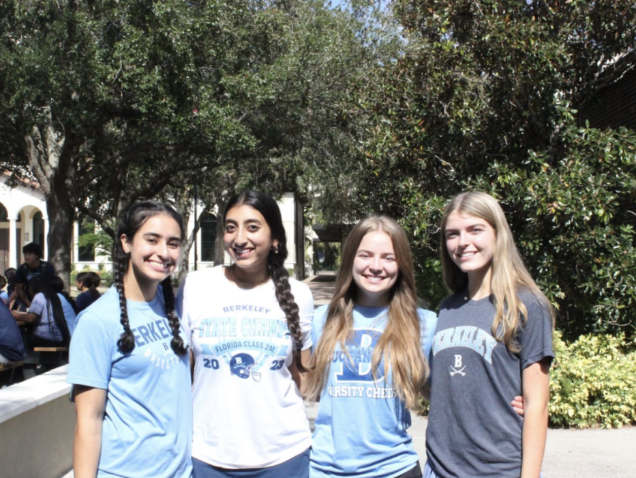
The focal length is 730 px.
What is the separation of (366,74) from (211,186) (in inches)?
585

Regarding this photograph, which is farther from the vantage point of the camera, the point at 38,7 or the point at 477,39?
the point at 38,7

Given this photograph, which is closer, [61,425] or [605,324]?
[61,425]

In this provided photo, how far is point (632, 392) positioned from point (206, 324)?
575 cm

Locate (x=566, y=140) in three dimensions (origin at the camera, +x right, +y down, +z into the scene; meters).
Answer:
(2.56, -1.02, 7.64)

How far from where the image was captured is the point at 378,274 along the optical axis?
2.79 m

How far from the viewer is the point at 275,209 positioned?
2826 millimetres

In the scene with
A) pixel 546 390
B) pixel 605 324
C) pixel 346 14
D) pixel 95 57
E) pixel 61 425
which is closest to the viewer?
pixel 546 390

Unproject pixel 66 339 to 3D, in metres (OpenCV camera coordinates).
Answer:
(-2.84, 1.14, 8.13)

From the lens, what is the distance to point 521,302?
2.56m

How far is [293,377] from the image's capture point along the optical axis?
2.83 metres

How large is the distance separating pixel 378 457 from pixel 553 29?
6355 millimetres

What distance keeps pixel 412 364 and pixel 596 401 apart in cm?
521

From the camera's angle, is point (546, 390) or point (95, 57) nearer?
point (546, 390)

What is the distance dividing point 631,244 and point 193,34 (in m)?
8.34

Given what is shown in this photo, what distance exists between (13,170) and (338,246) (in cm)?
4786

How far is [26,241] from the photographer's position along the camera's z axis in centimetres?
4116

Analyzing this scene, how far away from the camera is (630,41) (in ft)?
26.5

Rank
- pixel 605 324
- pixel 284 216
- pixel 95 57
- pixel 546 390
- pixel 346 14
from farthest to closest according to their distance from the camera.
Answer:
pixel 284 216
pixel 346 14
pixel 95 57
pixel 605 324
pixel 546 390

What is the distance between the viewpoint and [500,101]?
8068 millimetres

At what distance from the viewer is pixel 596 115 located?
1214cm

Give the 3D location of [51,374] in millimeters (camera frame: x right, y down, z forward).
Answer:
(-2291, 1163, 6182)

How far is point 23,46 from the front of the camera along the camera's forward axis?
12.6 m
